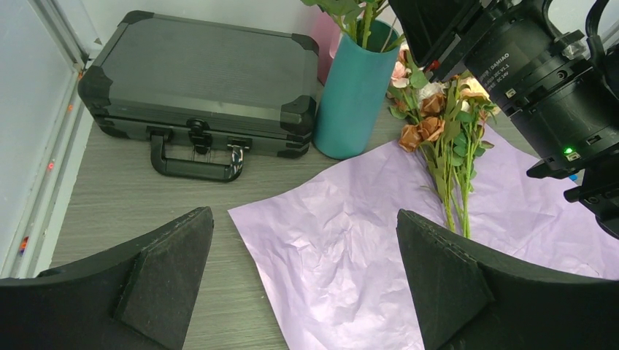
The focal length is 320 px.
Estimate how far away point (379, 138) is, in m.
0.583
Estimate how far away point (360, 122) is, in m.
0.473
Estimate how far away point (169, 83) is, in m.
0.447
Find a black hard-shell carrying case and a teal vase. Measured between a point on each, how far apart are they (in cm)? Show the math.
Black hard-shell carrying case: at (198, 84), depth ≈ 45.4 cm
Teal vase: at (362, 68), depth ≈ 39.0 cm
Offset in the image plane ≈ 22.5 cm
Depth offset = 45.4 - 39.0 = 6.4 cm
Total distance = √(offset in the image plane² + depth offset²) = √(22.5² + 6.4²) = 23.4 cm
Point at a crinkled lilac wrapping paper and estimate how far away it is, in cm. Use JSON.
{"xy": [317, 231], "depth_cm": 46.3}
